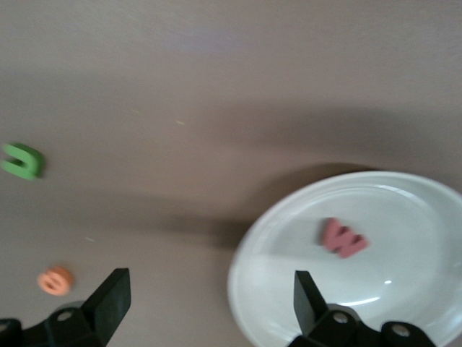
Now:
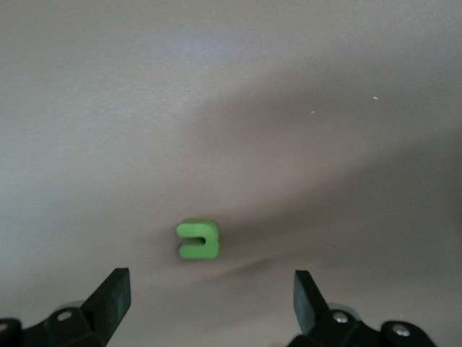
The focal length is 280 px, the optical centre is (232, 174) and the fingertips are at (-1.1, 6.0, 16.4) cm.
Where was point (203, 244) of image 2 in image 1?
[23, 167]
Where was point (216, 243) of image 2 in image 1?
[34, 171]
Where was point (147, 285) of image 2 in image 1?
out of view
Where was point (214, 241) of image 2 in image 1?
[33, 168]
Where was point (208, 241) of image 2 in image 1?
[28, 166]
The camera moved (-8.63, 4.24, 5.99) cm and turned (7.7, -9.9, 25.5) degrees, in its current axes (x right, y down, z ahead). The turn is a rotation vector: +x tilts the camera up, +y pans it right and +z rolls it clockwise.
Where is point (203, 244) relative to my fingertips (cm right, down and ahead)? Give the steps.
Same point in image 1: (23, 167)
Lens distortion: small
Corrected for the turn = (23, 167) rotated by (-7.7, 9.9, -25.5) degrees = (108, 276)
Disparity in x = 108 - 203 = -95 px
Pixels from centre = 108 - 232 = -124 px
Depth = (focal length * move right - pixels from centre * move ahead) / disparity = (280 * (-8.63) - (-124) * 5.99) / (-95) = (-2416.4 - (-742.76)) / (-95) = -1673.64 / (-95) = 17.6 cm
Right of the camera = (x - centre x) * depth / focal length = (203 - 232) * 17.6 / 280 = -1.8 cm
Down from the camera = (y - centre y) * depth / focal length = (244 - 174) * 17.6 / 280 = 4.4 cm
Offset = (right, down, depth) - fingertips = (-1.8, 4.4, 17.6) - (-1.1, 6.0, 16.4) = (-0.7, -1.6, 1.2) cm
Between the fingers? maybe
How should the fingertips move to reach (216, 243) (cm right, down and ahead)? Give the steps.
Same point in image 1: (34, 171)
Lens distortion: small
Corrected for the turn = (34, 171) rotated by (-7.7, 9.9, -25.5) degrees = (118, 276)
Disparity in x = 118 - 216 = -98 px
Pixels from centre = 118 - 232 = -114 px
Depth = (focal length * move right - pixels from centre * move ahead) / disparity = (280 * (-8.63) - (-114) * 5.99) / (-98) = (-2416.4 - (-682.86)) / (-98) = -1733.54 / (-98) = 17.7 cm
Right of the camera = (x - centre x) * depth / focal length = (216 - 232) * 17.7 / 280 = -1.0 cm
Down from the camera = (y - centre y) * depth / focal length = (243 - 174) * 17.7 / 280 = 4.4 cm
Offset = (right, down, depth) - fingertips = (-1.0, 4.4, 17.7) - (-1.1, 6.0, 16.4) = (0.1, -1.6, 1.3) cm
Between the fingers? no
